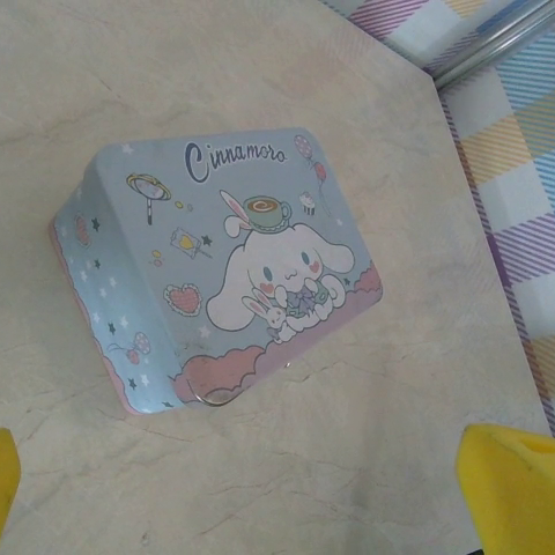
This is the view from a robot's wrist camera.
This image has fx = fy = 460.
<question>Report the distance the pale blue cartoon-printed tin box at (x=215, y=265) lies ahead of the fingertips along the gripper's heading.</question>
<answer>13.4 centimetres along the approach axis.</answer>
